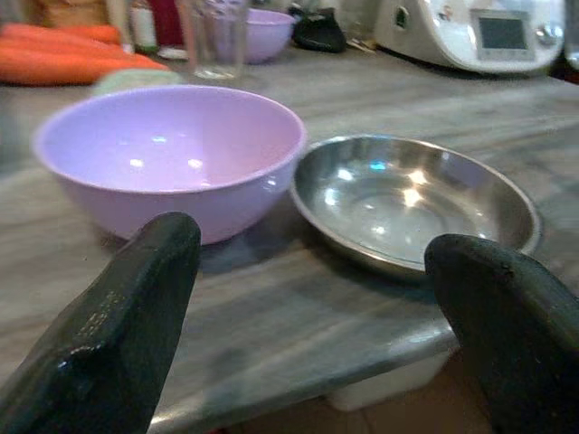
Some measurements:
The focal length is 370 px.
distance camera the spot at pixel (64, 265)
About 19.8cm

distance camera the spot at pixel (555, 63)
About 64.1cm

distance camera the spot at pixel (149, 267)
About 7.0cm

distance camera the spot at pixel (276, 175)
About 18.1cm

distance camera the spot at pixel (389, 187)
About 27.6cm

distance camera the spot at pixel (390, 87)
About 50.9cm

